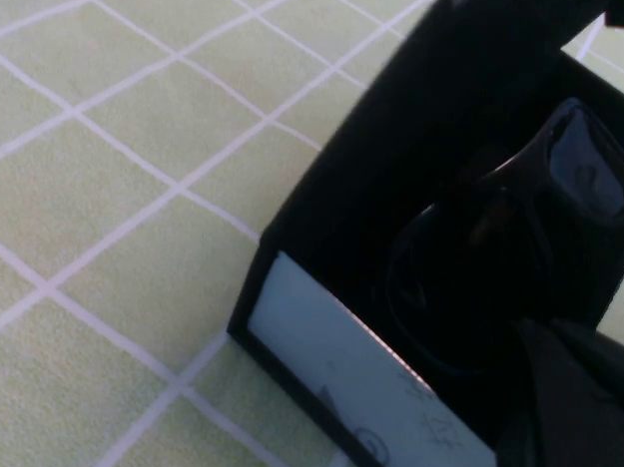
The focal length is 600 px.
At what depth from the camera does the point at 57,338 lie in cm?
14.2

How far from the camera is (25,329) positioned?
141 mm

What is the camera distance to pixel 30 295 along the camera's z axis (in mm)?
147

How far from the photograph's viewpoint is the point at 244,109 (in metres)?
0.216

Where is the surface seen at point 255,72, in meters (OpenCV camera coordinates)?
(-0.022, -0.061, 0.231)

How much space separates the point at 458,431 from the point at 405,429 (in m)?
0.014

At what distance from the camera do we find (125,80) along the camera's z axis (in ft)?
0.675

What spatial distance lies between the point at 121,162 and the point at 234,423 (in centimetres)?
8.7

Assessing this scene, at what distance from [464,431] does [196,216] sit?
0.331 ft

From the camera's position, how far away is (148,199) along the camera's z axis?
6.96 inches

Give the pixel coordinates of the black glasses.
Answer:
[490,241]

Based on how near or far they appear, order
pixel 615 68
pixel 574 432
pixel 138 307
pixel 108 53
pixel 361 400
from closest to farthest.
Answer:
1. pixel 574 432
2. pixel 361 400
3. pixel 138 307
4. pixel 108 53
5. pixel 615 68

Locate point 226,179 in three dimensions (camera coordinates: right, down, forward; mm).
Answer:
(-27, -17, 192)

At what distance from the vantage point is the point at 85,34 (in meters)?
0.214

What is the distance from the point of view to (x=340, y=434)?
14.2 centimetres

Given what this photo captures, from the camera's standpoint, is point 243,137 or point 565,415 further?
point 243,137

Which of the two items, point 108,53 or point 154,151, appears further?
point 108,53
